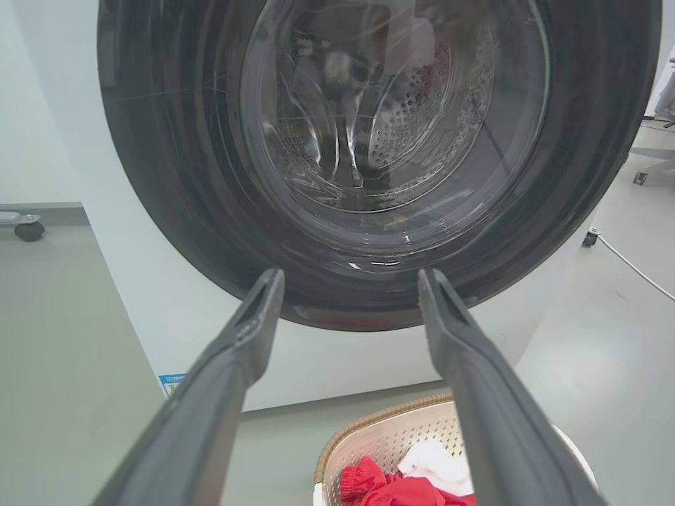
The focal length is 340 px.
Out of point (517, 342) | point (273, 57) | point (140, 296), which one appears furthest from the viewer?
point (517, 342)

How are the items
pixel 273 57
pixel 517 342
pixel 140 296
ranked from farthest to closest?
pixel 517 342 > pixel 140 296 > pixel 273 57

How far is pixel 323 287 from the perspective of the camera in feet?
1.293

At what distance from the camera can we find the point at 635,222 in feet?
4.767

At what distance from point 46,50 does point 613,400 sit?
103.5cm

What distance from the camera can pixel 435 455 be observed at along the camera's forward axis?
0.465m

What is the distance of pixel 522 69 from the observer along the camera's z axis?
12.99 inches

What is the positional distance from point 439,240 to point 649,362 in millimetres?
789

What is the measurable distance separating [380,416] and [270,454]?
0.209 m

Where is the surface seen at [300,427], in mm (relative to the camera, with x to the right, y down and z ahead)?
(-62, 300, 572)

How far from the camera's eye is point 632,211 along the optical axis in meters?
1.557

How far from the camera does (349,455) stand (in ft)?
1.394

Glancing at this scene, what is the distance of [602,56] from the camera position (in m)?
0.301

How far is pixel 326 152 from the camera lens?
1.242ft

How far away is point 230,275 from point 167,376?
235mm

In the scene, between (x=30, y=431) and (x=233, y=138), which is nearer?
(x=233, y=138)

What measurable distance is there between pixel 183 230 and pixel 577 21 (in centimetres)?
40.3

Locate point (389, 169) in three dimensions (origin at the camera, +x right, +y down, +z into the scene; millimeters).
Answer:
(63, -98, 406)

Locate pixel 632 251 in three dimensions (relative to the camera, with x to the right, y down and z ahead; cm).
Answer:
(113.1, -0.9, 123.8)

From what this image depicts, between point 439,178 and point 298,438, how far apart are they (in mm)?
464

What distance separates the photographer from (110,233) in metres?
0.360

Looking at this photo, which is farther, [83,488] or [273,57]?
[83,488]

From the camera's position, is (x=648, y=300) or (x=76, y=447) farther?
(x=648, y=300)
